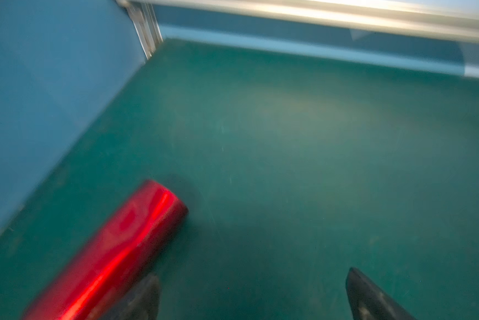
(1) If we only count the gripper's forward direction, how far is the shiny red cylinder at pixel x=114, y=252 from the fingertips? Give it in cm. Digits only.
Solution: 3.4
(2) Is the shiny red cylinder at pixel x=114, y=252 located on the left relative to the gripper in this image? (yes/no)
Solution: yes
